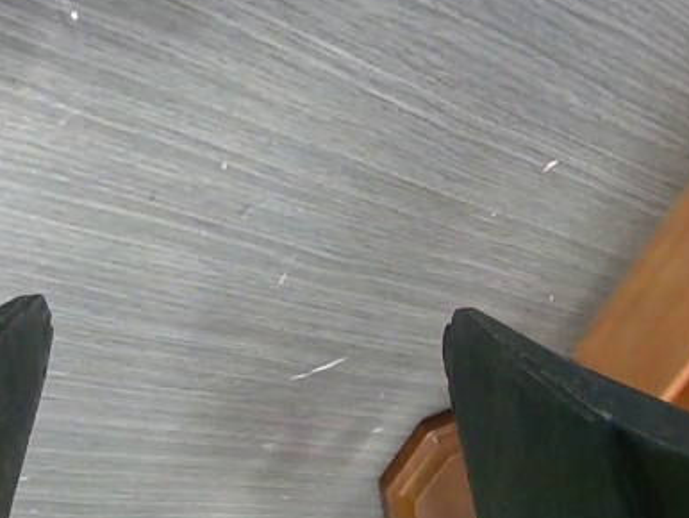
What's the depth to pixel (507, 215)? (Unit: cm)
28.7 cm
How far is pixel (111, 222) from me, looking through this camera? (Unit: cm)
21.6 cm
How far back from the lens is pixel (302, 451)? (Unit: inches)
12.9 in
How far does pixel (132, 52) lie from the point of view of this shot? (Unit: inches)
7.4 in
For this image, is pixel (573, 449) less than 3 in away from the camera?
no
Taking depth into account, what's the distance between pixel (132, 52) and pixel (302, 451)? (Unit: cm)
20.7 cm
